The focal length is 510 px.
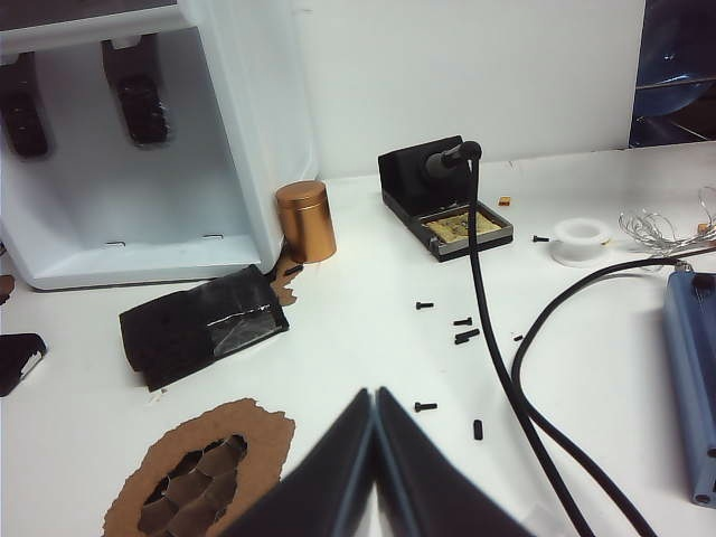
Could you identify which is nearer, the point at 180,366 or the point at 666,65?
the point at 180,366

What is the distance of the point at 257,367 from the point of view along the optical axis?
0.36 m

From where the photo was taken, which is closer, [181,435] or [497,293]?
[181,435]

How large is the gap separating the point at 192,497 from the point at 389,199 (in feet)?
1.16

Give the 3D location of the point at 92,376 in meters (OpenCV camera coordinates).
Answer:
(-0.198, 0.080, 0.373)

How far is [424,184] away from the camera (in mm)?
501

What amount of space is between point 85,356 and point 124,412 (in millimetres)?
85

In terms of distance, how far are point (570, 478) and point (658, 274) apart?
0.663 ft

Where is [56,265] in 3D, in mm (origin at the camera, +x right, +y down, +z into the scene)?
(-298, -1, 494)

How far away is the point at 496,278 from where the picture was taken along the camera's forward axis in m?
0.41

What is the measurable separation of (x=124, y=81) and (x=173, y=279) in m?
0.17

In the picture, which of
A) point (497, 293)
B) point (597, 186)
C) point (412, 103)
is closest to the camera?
point (497, 293)

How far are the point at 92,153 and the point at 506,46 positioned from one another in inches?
17.47

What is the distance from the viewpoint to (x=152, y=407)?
33.8 cm

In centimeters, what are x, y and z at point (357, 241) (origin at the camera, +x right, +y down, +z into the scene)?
(-0.7, -2.6, 49.8)

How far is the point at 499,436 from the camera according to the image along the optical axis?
28.3 cm

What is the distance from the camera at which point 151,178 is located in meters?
0.46

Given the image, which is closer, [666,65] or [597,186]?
[597,186]

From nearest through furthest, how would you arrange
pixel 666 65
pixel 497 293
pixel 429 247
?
pixel 497 293 → pixel 429 247 → pixel 666 65

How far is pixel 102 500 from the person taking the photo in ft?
0.93

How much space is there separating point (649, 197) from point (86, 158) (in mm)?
523

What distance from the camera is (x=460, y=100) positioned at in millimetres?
610

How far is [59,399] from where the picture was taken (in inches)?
14.03
